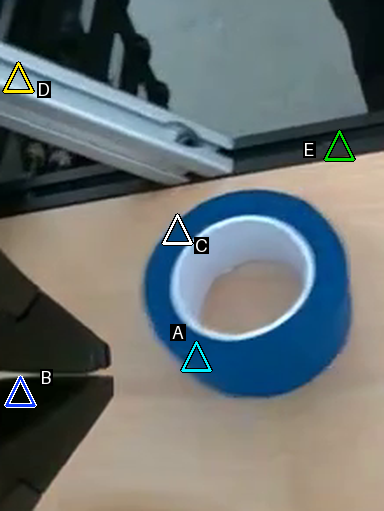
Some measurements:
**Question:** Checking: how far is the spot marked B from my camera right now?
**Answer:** I'd say 8.6 centimeters.

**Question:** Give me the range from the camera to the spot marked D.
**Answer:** The spot marked D sits about 20.1 centimeters away.

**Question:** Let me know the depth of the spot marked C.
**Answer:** Its depth is about 18.3 centimeters.

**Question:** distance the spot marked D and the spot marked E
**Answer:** approx 11.8 centimeters

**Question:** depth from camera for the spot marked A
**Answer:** Depth: 16.0 centimeters.

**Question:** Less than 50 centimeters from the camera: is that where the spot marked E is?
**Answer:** Yes.

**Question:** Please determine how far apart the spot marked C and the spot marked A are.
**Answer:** Best guess: 4.4 centimeters.

